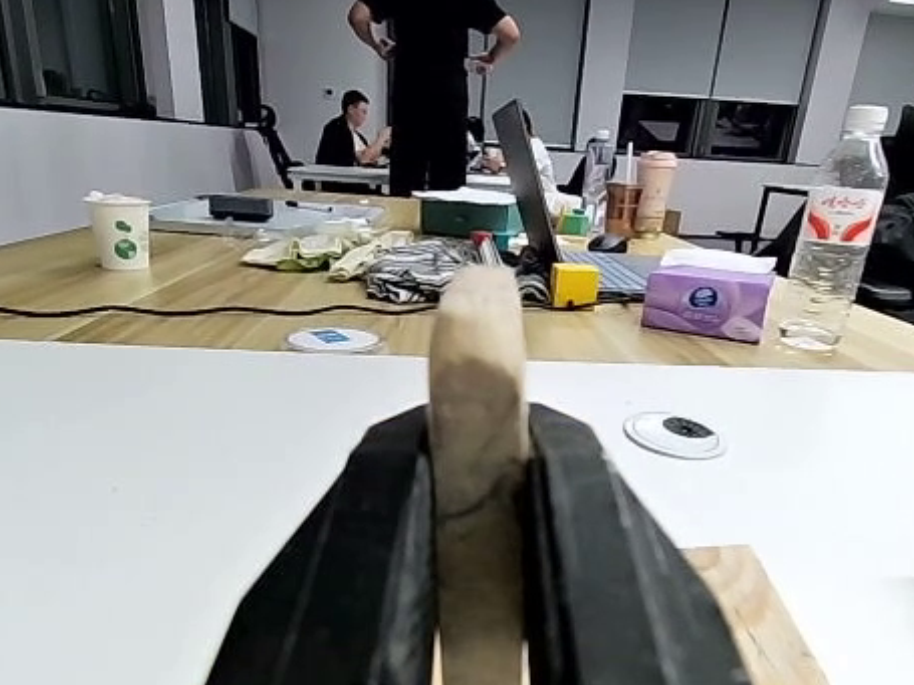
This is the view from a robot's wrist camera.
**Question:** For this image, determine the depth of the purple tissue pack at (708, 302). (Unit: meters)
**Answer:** 0.527 meters

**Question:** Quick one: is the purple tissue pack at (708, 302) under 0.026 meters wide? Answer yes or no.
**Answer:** No

